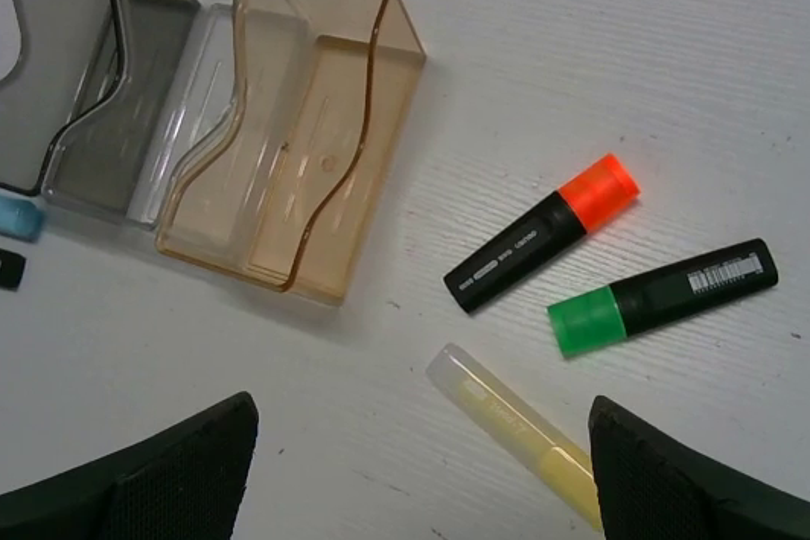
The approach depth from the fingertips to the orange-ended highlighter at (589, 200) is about 15.5 centimetres.
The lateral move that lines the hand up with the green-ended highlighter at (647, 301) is 9.9 centimetres right.
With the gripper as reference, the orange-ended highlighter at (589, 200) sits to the right.
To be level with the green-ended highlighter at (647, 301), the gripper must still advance 10.9 centimetres.
